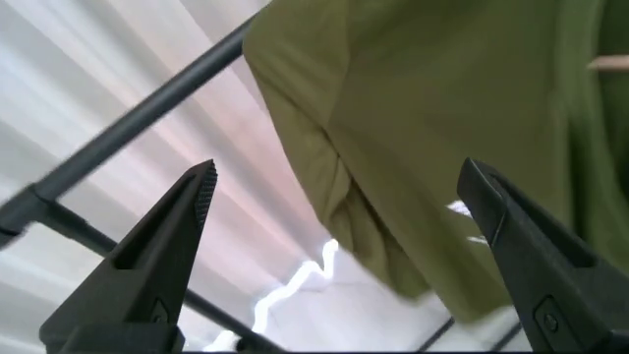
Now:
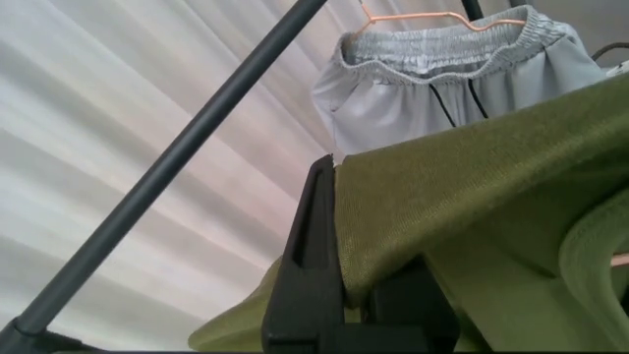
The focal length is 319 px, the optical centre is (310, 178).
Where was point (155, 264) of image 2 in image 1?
[150, 184]
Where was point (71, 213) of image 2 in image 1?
[77, 116]
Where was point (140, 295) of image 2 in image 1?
[130, 210]
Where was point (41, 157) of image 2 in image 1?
[56, 53]
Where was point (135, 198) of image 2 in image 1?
[157, 95]
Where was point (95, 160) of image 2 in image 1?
[109, 68]
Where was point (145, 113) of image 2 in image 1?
[167, 32]
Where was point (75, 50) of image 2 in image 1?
out of view
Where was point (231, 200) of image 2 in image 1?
[234, 139]
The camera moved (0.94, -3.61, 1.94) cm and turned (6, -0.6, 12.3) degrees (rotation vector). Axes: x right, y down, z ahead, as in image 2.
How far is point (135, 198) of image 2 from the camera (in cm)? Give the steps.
Match in image 1: (157, 95)
Lens distortion: small
Corrected for the turn = (157, 95) rotated by (-6, 0.6, -12.3) degrees = (153, 163)
Disparity in y = 163 - 198 = -35 px
Pixels from centre = 163 - 178 = -15 px
Depth = (focal length * move down - pixels from centre * move ahead) / disparity = (319 * (-3.61) - (-15) * 1.94) / (-35) = (-1151.59 - (-29.1)) / (-35) = -1122.49 / (-35) = 32.1 cm
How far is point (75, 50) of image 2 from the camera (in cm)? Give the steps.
Match in image 1: out of view, so can't triangulate
Depth ~ 73.6 cm
